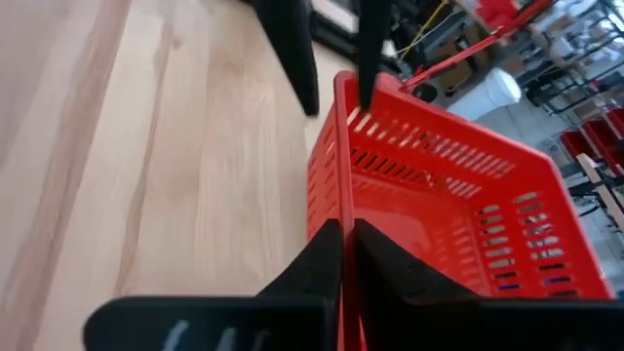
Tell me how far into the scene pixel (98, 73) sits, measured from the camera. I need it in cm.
29 centimeters

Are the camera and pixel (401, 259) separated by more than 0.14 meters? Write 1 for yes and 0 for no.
0

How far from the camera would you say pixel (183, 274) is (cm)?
26 centimeters

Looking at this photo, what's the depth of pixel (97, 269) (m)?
0.23 meters

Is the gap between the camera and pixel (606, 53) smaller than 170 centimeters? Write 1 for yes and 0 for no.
0

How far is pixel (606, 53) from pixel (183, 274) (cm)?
547 centimeters

